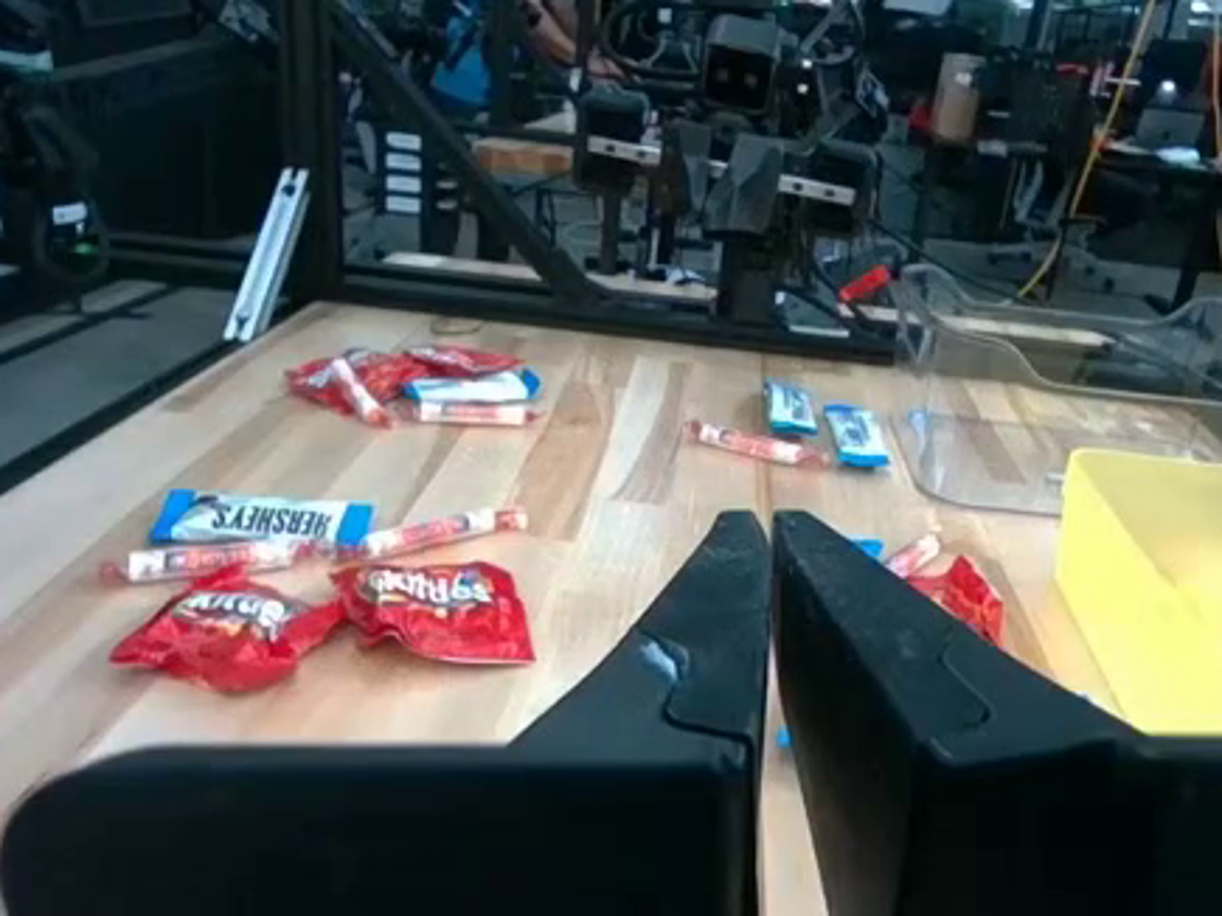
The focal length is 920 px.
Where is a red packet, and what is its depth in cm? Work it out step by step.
Position in the image: (445, 608)
Edges: (346, 612), (526, 612)
Size in pixels = 526 - 346 = 180 px
Physical size ~ 7.2 cm
Distance from the camera = focal length * physical size / size in pixels = 920 * 7.2 / 180 = 36.8 cm
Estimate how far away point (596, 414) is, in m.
0.604
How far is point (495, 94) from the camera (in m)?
1.932
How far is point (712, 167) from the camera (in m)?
0.562
